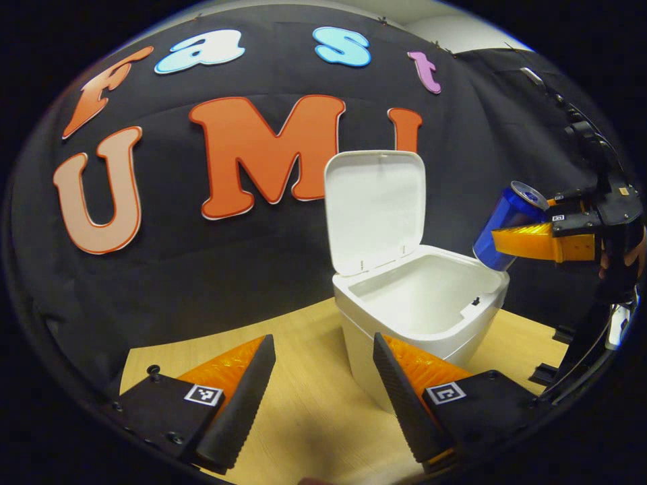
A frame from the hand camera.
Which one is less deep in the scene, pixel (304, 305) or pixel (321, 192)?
It's pixel (321, 192).
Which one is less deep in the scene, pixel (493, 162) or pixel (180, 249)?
It's pixel (180, 249).
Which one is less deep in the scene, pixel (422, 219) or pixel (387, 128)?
It's pixel (422, 219).
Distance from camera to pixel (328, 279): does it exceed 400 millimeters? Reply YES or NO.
YES.
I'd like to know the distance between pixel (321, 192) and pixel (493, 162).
Best guess: 654 millimeters.
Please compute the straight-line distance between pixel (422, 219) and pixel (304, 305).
approx 470 millimeters
